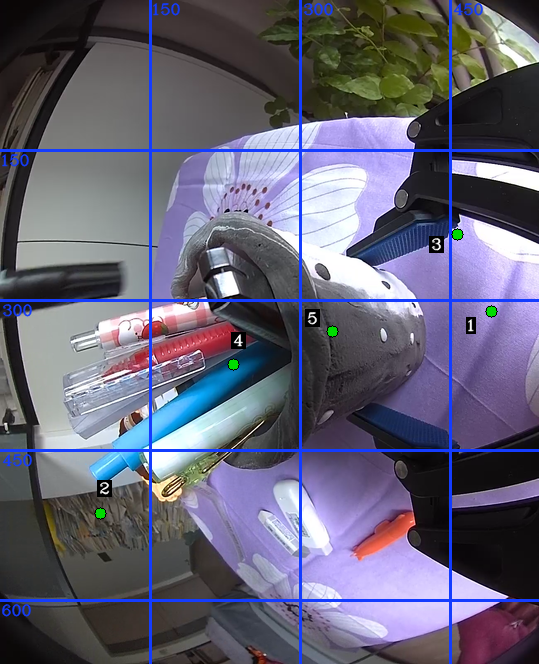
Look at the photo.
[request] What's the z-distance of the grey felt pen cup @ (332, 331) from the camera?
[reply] Around 2.0in
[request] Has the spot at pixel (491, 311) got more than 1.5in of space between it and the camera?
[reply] Yes
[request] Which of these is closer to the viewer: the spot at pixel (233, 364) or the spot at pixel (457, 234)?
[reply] The spot at pixel (233, 364)
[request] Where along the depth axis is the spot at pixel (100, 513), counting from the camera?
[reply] Around 26.9in
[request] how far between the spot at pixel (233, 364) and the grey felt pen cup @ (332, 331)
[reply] Around 1.5in
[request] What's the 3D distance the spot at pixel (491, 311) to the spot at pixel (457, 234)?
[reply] Around 1.6in
